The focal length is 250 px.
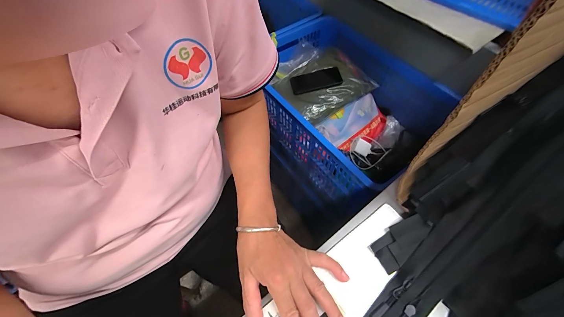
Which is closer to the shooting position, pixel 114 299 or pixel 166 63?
pixel 166 63

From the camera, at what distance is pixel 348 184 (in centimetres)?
64.6

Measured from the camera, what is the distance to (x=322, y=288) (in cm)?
29.8

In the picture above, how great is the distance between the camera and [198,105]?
27.2 centimetres

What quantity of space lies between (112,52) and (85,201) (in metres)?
0.144

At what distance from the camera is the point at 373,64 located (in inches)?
33.75

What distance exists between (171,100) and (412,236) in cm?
33.3

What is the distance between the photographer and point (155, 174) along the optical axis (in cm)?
26.0

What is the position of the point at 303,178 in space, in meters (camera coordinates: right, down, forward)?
(0.074, 0.069, 0.877)

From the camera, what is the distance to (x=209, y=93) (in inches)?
10.61

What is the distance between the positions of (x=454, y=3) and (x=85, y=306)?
3.385 feet

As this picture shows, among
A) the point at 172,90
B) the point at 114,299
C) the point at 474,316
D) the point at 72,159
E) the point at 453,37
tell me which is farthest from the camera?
the point at 453,37

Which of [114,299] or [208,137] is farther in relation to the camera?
[114,299]

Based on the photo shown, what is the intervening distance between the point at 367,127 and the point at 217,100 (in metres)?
0.681

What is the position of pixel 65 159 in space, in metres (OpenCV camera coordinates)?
(-0.171, 0.001, 0.198)

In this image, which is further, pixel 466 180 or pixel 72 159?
pixel 466 180

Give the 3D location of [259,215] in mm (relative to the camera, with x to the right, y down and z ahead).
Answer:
(-30, 76, 335)

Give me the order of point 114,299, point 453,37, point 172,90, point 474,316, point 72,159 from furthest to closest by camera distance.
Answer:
point 453,37
point 114,299
point 474,316
point 172,90
point 72,159

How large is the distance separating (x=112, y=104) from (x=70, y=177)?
3.13 inches

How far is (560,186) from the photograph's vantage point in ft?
0.793

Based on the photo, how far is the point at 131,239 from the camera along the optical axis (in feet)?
1.040

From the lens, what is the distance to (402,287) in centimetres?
30.5

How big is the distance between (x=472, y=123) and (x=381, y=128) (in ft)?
2.029
